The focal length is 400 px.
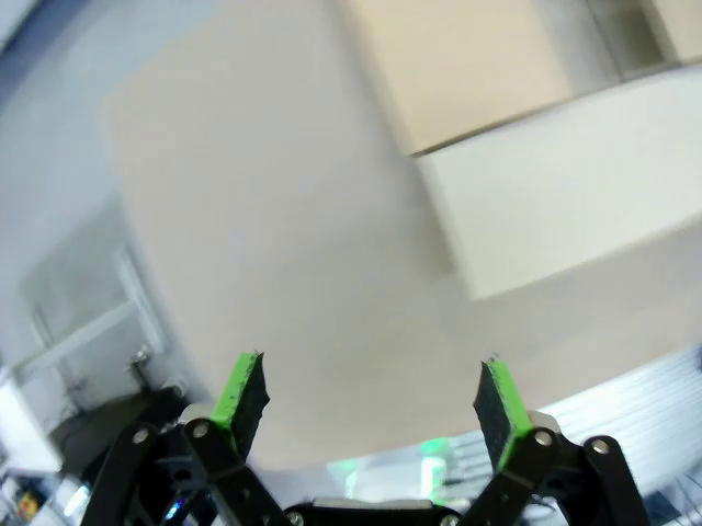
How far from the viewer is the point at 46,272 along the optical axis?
1.662m

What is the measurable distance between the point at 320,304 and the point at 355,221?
4.11 inches

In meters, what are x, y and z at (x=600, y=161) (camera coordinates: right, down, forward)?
(0.192, -0.083, 0.257)

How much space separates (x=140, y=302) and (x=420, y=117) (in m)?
1.594

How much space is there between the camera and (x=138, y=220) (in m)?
0.477

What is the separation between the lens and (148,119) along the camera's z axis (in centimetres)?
43.6

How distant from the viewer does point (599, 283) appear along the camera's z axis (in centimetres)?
38.5

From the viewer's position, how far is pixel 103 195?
146.9 cm

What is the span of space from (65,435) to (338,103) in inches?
71.53

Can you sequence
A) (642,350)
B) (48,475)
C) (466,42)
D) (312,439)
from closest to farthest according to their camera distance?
1. (466,42)
2. (642,350)
3. (312,439)
4. (48,475)

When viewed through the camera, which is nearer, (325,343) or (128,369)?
(325,343)

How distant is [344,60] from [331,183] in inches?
5.21

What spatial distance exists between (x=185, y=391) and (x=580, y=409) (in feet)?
5.142

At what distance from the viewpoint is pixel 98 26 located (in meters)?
1.270

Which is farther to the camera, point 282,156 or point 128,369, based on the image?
point 128,369

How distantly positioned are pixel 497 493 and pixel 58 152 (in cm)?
207.2

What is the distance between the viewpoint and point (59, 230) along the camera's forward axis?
1575 millimetres

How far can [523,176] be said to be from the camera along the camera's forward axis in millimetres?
274

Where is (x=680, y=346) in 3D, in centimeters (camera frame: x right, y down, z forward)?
(42.7, 10.1, 38.1)

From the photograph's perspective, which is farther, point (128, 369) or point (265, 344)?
point (128, 369)

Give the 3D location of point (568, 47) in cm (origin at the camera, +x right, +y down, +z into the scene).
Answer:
(22.1, -22.5, 31.8)

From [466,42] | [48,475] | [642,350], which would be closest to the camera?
[466,42]

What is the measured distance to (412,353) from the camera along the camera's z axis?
0.450 metres
